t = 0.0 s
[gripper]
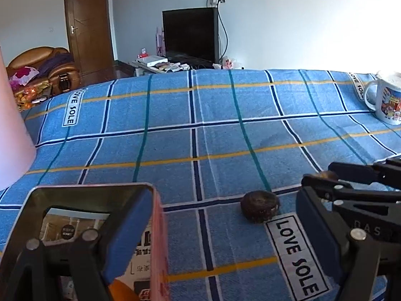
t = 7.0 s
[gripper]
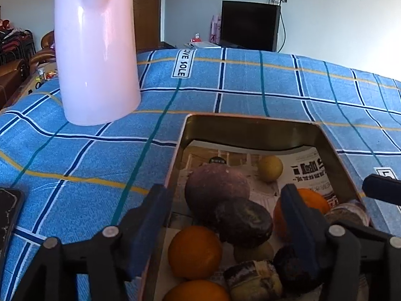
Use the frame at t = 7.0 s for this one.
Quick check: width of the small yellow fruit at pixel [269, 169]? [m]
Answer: 0.026 m
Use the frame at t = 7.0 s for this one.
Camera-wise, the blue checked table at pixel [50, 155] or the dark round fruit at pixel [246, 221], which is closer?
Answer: the dark round fruit
